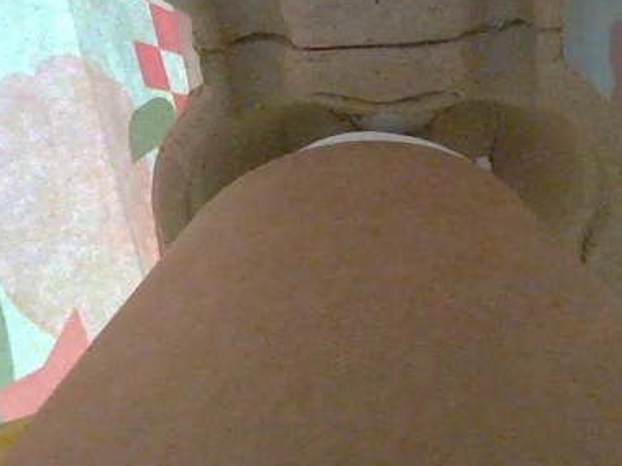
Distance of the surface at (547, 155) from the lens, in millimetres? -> about 119 mm
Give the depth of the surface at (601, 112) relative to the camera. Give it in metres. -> about 0.112 m
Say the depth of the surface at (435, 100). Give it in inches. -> about 4.5 in
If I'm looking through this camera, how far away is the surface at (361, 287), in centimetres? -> about 6.8 cm
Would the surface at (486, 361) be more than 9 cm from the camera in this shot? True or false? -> false
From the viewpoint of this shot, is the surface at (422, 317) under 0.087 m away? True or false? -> true
